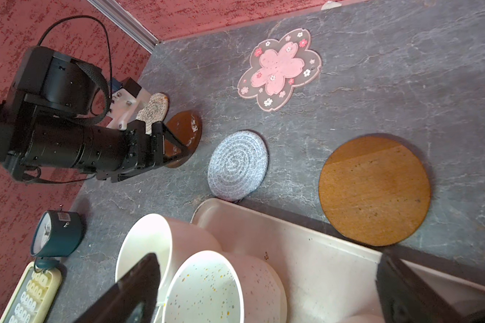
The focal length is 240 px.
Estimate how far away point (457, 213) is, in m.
0.223
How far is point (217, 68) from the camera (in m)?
0.515
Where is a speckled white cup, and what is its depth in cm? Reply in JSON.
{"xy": [224, 313], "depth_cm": 27.8}
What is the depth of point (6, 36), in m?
0.520
